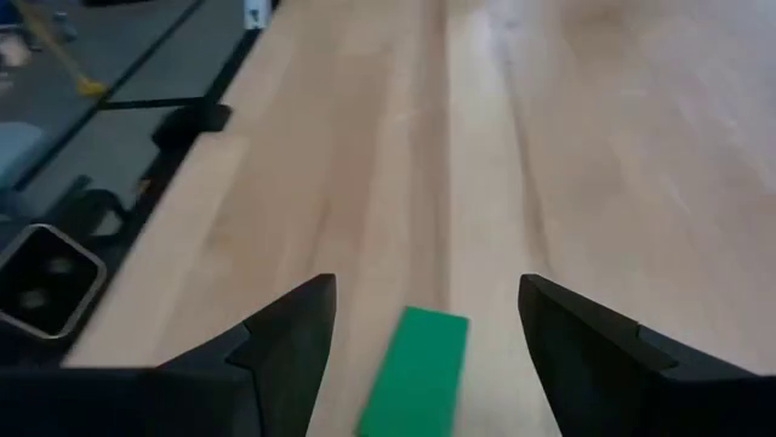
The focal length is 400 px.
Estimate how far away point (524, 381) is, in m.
0.15
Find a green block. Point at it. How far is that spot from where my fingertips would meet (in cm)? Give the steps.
Where the fingertips would meet: at (428, 287), depth ≈ 10.9 cm
Green block: at (410, 406), depth ≈ 13.9 cm
Ahead = object depth - fingertip depth = 13.9 - 10.9 = 3.0 cm
Right of the fingertips ≈ -0.3 cm
Down from the fingertips ≈ 4.7 cm
Straight-line distance = √(ahead² + right² + down²) = √(3.0² + (-0.3)² + 4.7²) = 5.6 cm
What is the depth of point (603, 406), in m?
0.07
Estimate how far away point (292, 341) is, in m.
0.07
